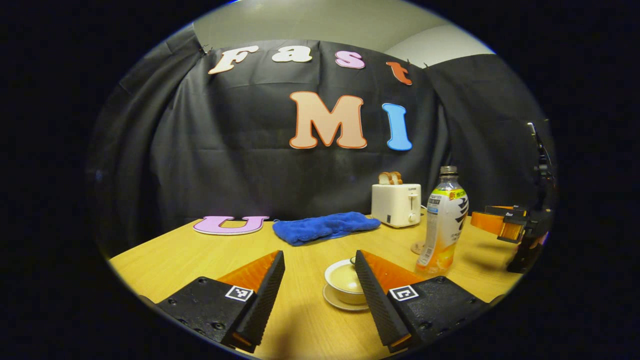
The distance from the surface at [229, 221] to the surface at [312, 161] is 21.6 inches.
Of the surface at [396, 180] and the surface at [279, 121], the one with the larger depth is the surface at [279, 121].
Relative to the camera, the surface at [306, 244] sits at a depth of 17.1 inches.
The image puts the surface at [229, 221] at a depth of 26.4 inches.
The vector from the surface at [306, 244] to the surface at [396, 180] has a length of 17.8 inches.
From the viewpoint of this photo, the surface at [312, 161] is 32.9 inches away.
